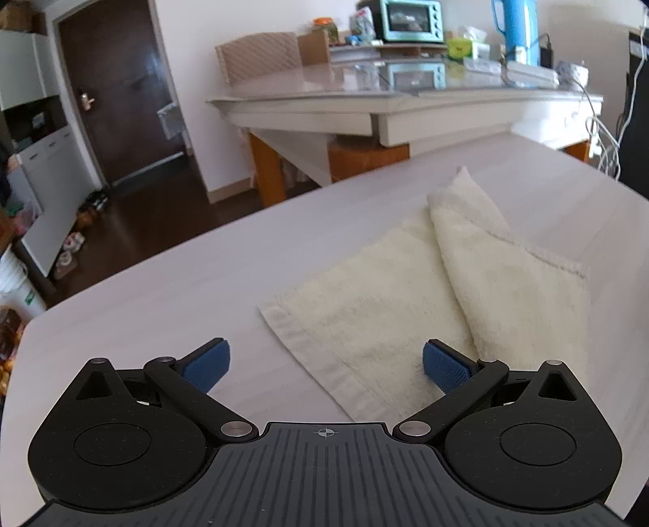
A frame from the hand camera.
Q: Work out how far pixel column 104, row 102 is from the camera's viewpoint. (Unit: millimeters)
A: 2125
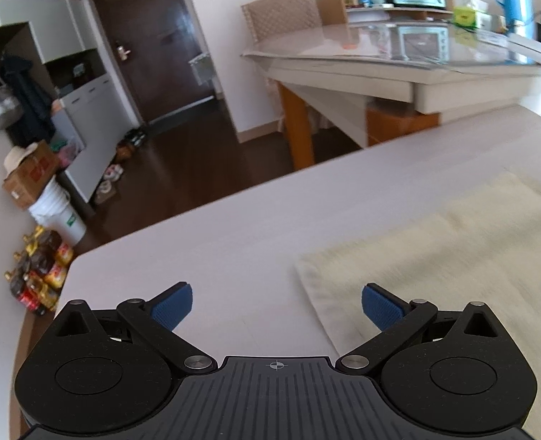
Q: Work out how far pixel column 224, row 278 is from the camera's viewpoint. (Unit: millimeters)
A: 212
